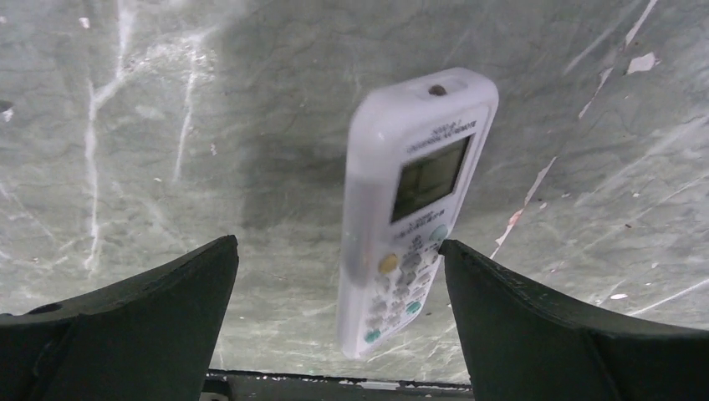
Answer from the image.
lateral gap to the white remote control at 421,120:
right by 0.9in
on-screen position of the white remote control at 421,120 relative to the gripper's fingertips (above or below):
above
